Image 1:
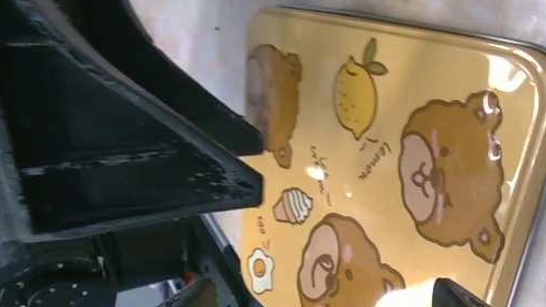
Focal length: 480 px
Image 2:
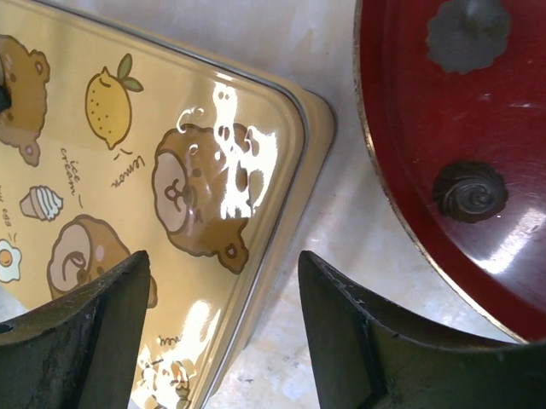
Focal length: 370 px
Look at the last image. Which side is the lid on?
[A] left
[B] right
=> [A]
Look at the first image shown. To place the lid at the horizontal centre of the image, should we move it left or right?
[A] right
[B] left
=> [B]
